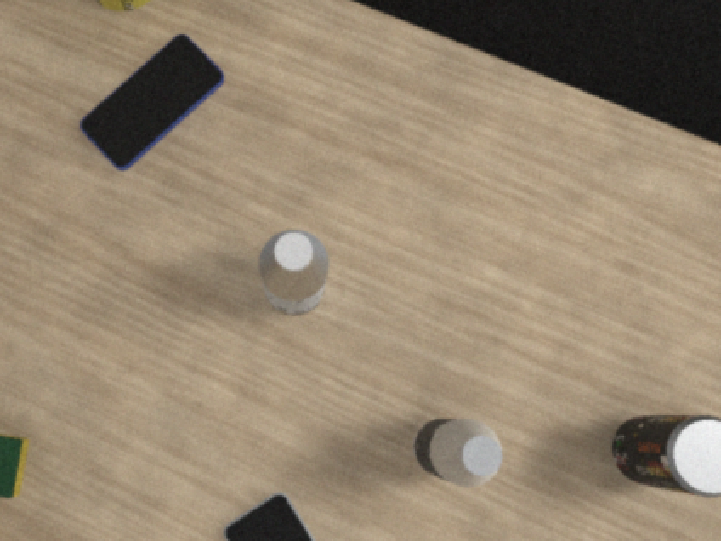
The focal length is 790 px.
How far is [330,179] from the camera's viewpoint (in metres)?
0.825

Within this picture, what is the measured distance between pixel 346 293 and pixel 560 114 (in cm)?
28.7

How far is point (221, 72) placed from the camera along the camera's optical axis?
82.8cm

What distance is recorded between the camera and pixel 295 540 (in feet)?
2.456

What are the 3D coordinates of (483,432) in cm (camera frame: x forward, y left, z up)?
(65.0, -9.7, -13.0)

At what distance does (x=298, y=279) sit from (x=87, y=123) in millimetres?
321

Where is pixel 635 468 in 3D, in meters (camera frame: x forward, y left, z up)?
(0.750, -0.245, -0.180)

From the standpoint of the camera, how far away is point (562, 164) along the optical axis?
84.6 cm

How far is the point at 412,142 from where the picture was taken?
83.8cm

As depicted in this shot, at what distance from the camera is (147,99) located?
2.679 ft

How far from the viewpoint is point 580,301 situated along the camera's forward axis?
0.821 m

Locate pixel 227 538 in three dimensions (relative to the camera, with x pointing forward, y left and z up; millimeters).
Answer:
(743, 128, -258)

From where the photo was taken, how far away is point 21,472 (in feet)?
2.414

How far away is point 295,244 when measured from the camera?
2.073 ft
